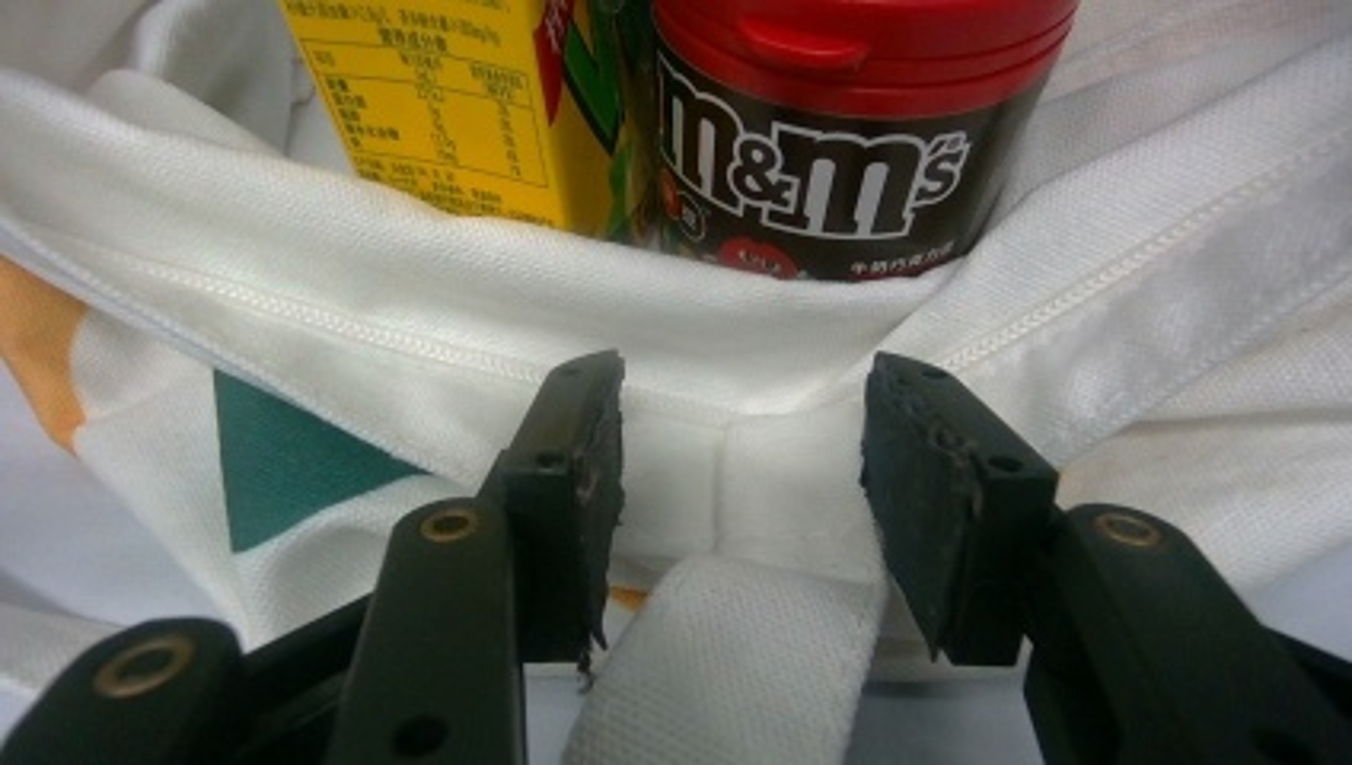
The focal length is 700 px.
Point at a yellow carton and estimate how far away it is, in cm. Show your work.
Position in the image: (432, 97)
Edges: (333, 119), (623, 119)
Apparent size = 623 - 333 = 290 px
Actual size ≈ 4.8 cm
Depth = focal length * actual size / apparent size = 700 * 4.8 / 290 = 11.6 cm
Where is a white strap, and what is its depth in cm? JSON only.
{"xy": [725, 670], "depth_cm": 6.7}
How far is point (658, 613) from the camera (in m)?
0.073
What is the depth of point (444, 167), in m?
0.115
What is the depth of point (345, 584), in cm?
9.8
